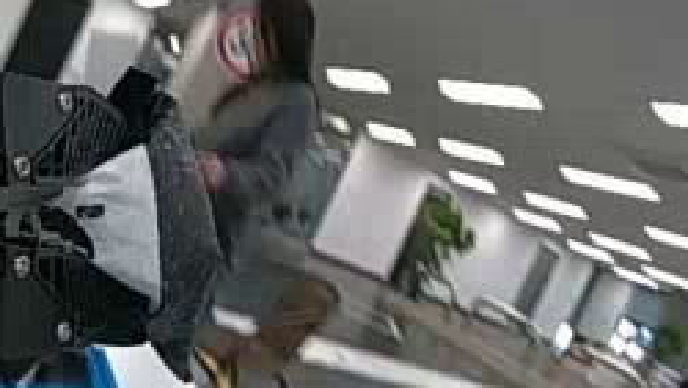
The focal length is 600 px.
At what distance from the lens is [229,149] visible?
5.825 ft

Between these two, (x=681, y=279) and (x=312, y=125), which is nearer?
(x=312, y=125)

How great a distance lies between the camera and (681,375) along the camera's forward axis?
21.362 ft

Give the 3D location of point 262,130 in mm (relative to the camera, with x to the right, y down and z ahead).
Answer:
(-241, -187, 1770)

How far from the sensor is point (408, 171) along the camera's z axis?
7331mm

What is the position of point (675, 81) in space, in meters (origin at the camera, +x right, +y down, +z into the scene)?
(2.169, -0.739, 3.987)

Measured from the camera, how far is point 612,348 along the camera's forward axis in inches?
264.54

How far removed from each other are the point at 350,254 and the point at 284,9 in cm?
558.4

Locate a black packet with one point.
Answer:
(185, 216)

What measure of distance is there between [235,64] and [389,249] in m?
3.804

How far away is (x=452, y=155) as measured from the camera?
7313 millimetres

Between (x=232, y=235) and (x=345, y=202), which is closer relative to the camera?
(x=232, y=235)

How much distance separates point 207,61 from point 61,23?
200.1cm

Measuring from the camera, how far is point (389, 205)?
7.317 m

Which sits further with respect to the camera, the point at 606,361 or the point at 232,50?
the point at 606,361

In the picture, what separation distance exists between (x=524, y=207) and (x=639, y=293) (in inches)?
62.15

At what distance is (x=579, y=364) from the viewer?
22.154 feet

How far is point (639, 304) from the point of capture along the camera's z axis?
6.771 metres
